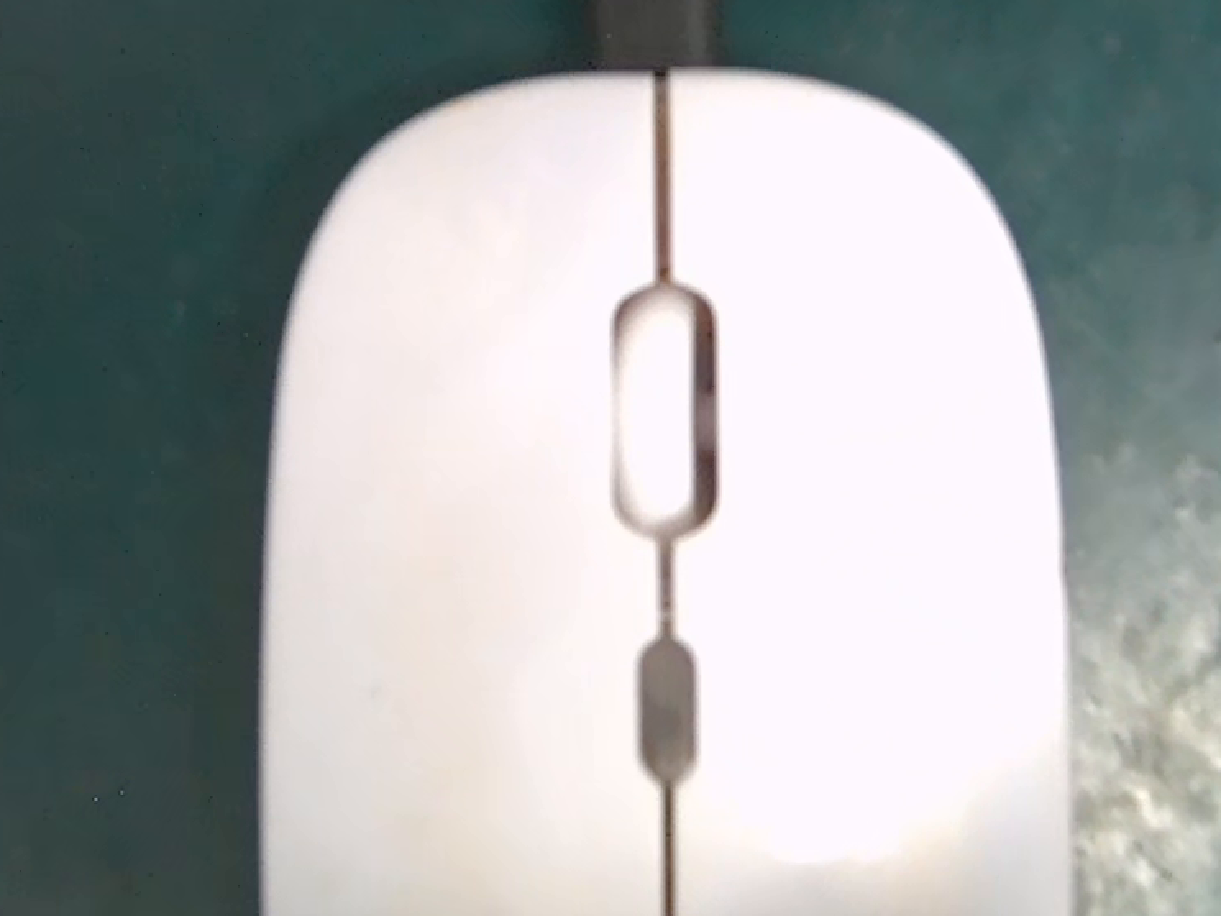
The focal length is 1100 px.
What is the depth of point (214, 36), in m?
0.094
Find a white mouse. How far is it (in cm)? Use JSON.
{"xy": [483, 386], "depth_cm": 8.1}
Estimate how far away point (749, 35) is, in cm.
9.3
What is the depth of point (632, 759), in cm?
8.0
